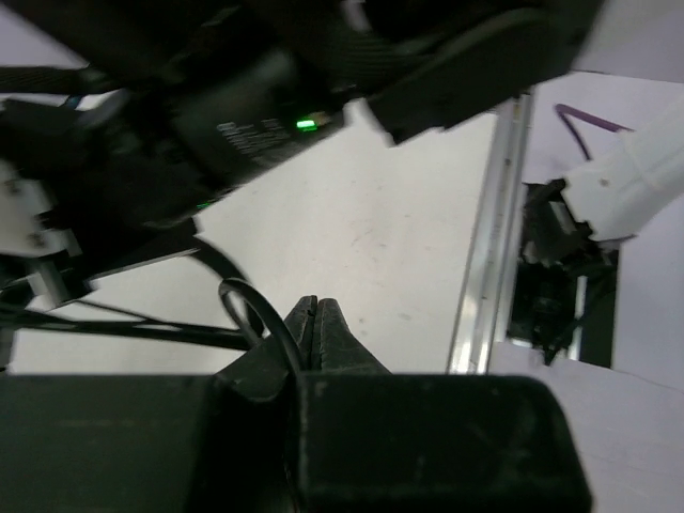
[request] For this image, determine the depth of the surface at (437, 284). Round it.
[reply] 0.51 m
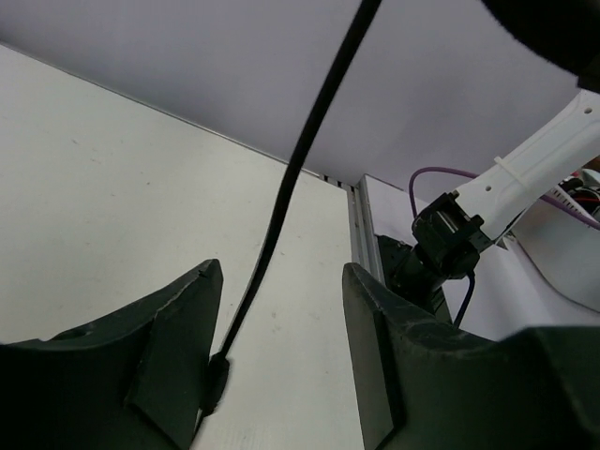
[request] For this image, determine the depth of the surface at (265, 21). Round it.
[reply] 0.59 m
